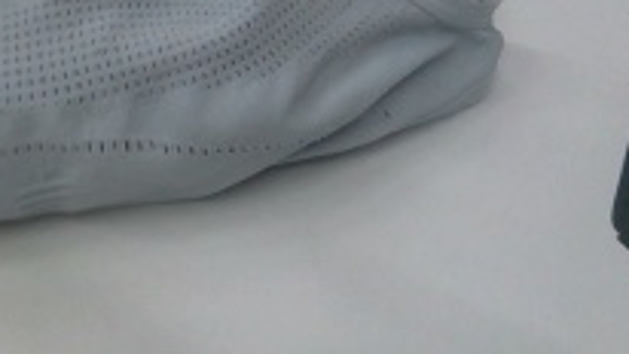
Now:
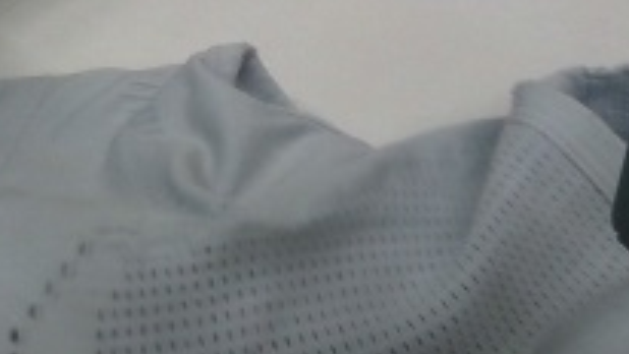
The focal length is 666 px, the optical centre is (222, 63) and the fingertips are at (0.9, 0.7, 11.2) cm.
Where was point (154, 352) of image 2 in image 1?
[25, 60]
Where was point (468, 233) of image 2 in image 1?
out of view
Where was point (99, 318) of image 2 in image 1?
out of view
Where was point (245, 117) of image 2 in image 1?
out of view
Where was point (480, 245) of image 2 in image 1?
out of view
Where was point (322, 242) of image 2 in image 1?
out of view
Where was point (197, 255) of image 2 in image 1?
out of view
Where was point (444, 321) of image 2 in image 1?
[240, 26]
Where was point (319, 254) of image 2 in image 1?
[152, 0]
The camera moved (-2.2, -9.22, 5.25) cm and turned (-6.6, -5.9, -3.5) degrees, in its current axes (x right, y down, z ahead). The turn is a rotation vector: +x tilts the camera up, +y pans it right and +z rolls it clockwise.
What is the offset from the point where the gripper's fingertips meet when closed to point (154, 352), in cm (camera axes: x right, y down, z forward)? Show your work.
Same point in image 1: (25, 60)
Lens distortion: small
Corrected for the turn = (25, 60) rotated by (6.6, 5.9, 3.5) degrees = (99, -26)
Shift in y = -26 − 352 = -378 px
Pixels from centre = -26 − 63 = -89 px
Depth = (focal length × move down − pixels from centre × move ahead) ÷ shift = (666 × (-9.22) − (-89) × 5.25) ÷ (-378) = (-6140.52 − (-467.25)) ÷ (-378) = -5673.27 ÷ (-378) = 15.0 cm
Right of the camera = (x − centre x) × depth ÷ focal length = (154 − 222) × 15.0 ÷ 666 = -1.5 cm
Down from the camera = (y − centre y) × depth ÷ focal length = (352 − 63) × 15.0 ÷ 666 = 6.5 cm
Offset = (right, down, depth) − fingertips = (-1.5, 6.5, 15.0) − (0.9, 0.7, 11.2) = (-2.4, 5.8, 3.8) cm
Would closing now pinch that exact spot? no
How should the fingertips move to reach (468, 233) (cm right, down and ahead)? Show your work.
Same point in image 1: out of view, so can't triangulate
Depth ≈ 16.1 cm
Right of the camera = (x − centre x) × depth ÷ focal length = (468 − 222) × 16.1 ÷ 666 = 5.9 cm
Down from the camera = (y − centre y) × depth ÷ focal length = (233 − 63) × 16.1 ÷ 666 = 4.1 cm
Offset = (right, down, depth) − fingertips = (5.9, 4.1, 16.1) − (0.9, 0.7, 11.2) = (5.0, 3.4, 4.9) cm
Would closing now pinch that exact spot? no
